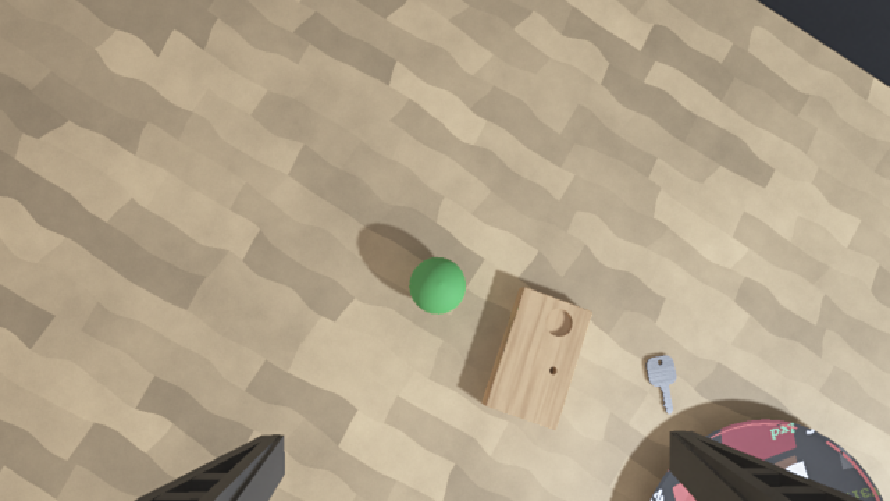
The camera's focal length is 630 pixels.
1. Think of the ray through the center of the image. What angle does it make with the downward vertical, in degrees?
10 degrees
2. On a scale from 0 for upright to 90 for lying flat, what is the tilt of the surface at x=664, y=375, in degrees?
90 degrees
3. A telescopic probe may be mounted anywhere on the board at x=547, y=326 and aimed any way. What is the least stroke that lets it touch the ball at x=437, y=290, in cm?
4 cm
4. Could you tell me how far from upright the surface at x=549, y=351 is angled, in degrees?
90 degrees
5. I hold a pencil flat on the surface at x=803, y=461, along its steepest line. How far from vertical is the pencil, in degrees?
72 degrees
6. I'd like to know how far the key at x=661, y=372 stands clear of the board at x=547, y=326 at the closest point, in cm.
6 cm
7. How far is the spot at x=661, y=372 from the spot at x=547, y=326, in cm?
10 cm
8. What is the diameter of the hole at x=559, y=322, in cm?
2 cm
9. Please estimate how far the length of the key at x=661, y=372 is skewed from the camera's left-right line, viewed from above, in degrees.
81 degrees
